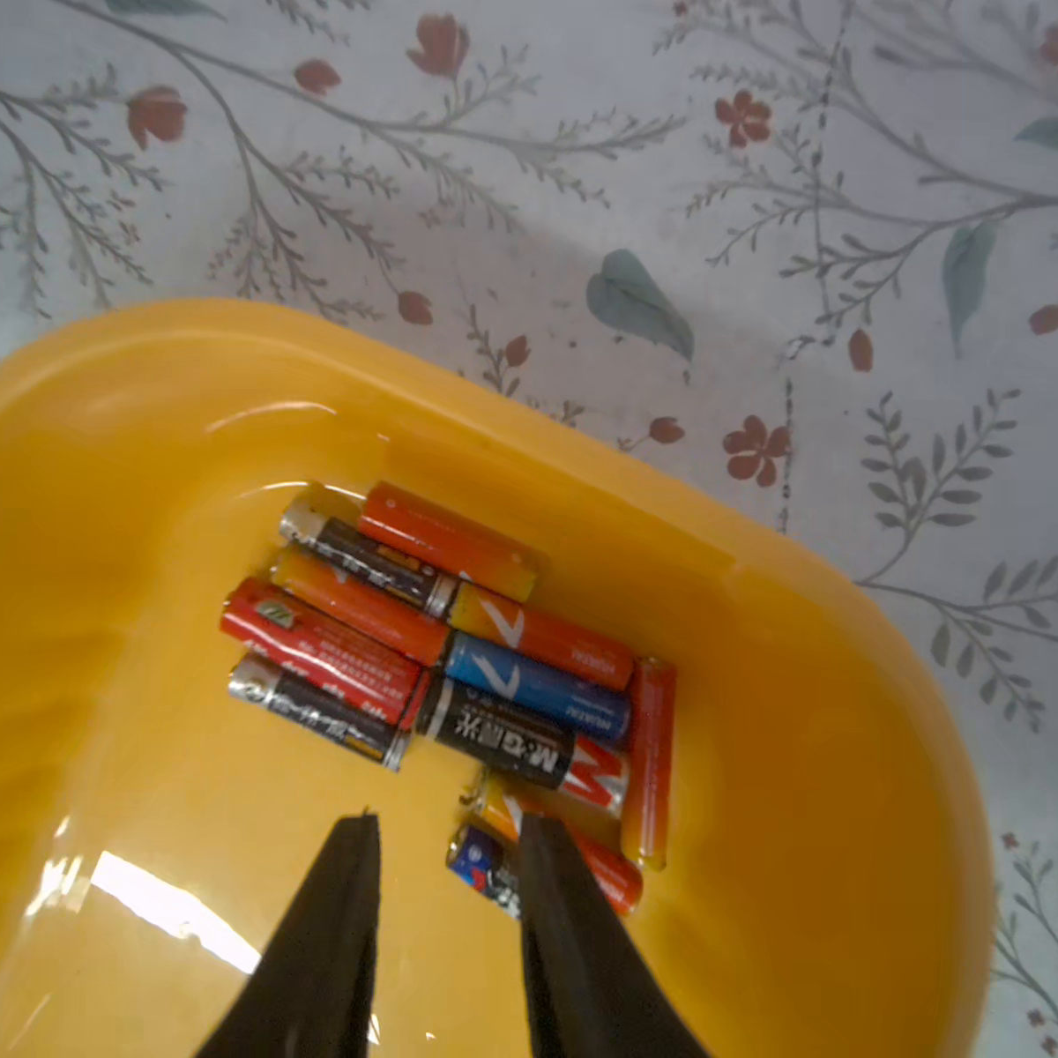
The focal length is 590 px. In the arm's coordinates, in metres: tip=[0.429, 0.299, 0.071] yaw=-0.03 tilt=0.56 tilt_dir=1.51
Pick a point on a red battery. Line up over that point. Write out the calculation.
Red battery: at (351, 666)
Where the gripper would land: (446, 763)
Error right in the image ≈ -0.022 m
Error up in the image ≈ 0.023 m
Image right, in the arm's axes = (cos(yaw), sin(yaw)) = (cos(-0.03), sin(-0.03)) = (1.000, -0.030)
Image up, in the arm's axes = (-sin(yaw), cos(yaw)) = (0.030, 1.000)
Move = error right · image right + error up · image up = -0.022 · (1.000, -0.030) + 0.023 · (0.030, 1.000) = (-0.021, 0.024) m
Goal = tip + move = (0.429, 0.299) + (-0.021, 0.024) = (0.408, 0.323) m
Distance to move = √((-0.021)² + 0.024²) = 0.032 m
Lined up to begin with (within 0.02 m)? 0.032 ≥ 0.02, so no
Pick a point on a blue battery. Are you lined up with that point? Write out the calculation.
Blue battery: at (580, 703)
Where the gripper would land: (446, 763)
Error right in the image ≈ 0.031 m
Error up in the image ≈ 0.016 m
Image right, in the arm's axes = (cos(yaw), sin(yaw)) = (cos(-0.03), sin(-0.03)) = (1.000, -0.030)
Image up, in the arm's axes = (-sin(yaw), cos(yaw)) = (0.030, 1.000)
Move = error right · image right + error up · image up = 0.031 · (1.000, -0.030) + 0.016 · (0.030, 1.000) = (0.031, 0.015) m
Goal = tip + move = (0.429, 0.299) + (0.031, 0.015) = (0.460, 0.314) m
Distance to move = √(0.031² + 0.015²) = 0.034 m
Lined up (within 0.02 m)? 0.034 ≥ 0.02, so no
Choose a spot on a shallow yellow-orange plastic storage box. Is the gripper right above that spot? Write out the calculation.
Shallow yellow-orange plastic storage box: at (16, 843)
Where the gripper would land: (446, 763)
Error right in the image ≈ -0.094 m
Error up in the image ≈ -0.012 m
Image right, in the arm's axes = (cos(yaw), sin(yaw)) = (cos(-0.03), sin(-0.03)) = (1.000, -0.030)
Image up, in the arm's axes = (-sin(yaw), cos(yaw)) = (0.030, 1.000)
Move = error right · image right + error up · image up = -0.094 · (1.000, -0.030) + (-0.012) · (0.030, 1.000) = (-0.094, -0.009) m
Goal = tip + move = (0.429, 0.299) + (-0.094, -0.009) = (0.335, 0.290) m
Distance to move = √((-0.094)² + (-0.009)²) = 0.094 m
Lined up (within 0.02 m)? 0.094 ≥ 0.02, so no
